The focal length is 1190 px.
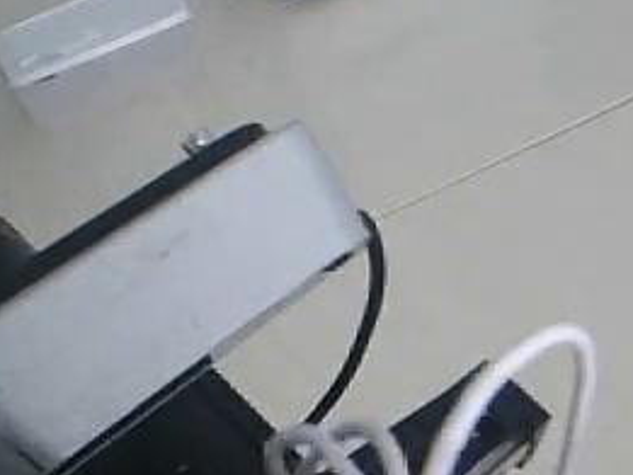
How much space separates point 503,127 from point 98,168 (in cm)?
37.2

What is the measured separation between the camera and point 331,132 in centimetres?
103.7

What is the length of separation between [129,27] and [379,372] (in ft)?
1.744

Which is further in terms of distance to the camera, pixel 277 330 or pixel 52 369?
pixel 277 330

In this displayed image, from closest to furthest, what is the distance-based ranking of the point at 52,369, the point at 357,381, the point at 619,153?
the point at 52,369 < the point at 357,381 < the point at 619,153

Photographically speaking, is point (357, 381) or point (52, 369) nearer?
point (52, 369)

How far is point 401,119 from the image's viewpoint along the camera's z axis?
1020 millimetres

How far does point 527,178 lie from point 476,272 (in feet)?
0.362

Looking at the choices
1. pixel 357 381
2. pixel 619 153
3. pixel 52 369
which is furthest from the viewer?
pixel 619 153

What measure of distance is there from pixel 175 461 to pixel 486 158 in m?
0.746

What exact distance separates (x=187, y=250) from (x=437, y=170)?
787 mm

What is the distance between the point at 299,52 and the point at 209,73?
91mm

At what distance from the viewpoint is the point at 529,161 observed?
923 millimetres

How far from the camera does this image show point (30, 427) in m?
0.167

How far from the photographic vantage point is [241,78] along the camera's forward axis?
1.153 meters

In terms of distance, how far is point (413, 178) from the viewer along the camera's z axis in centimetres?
95.0

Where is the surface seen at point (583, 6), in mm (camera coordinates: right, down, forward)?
(244, -212, 1081)

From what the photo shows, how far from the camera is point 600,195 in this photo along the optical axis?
0.868m

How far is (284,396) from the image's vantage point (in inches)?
31.41

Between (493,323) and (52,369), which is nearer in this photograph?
(52,369)

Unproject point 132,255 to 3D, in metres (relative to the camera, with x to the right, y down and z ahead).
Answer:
(-0.025, 0.003, 0.167)

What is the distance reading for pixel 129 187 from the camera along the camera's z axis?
3.459ft

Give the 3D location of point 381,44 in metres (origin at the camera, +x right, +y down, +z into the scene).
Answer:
(0.062, -0.182, 1.128)
